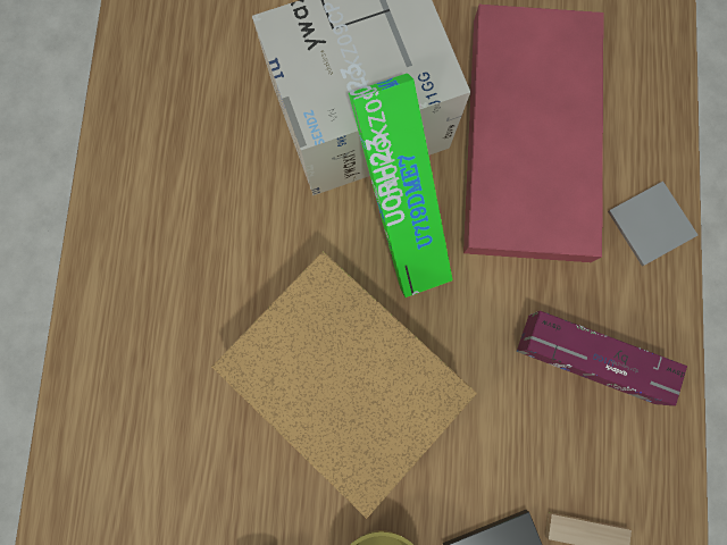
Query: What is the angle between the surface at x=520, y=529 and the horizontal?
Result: Around 0°.
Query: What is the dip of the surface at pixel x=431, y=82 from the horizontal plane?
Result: Around 0°.
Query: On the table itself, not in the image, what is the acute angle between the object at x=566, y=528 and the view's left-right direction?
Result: Around 11°.
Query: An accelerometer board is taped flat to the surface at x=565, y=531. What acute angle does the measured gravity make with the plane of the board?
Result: Around 90°.
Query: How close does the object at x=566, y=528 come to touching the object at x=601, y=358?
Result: Around 9.6 centimetres.
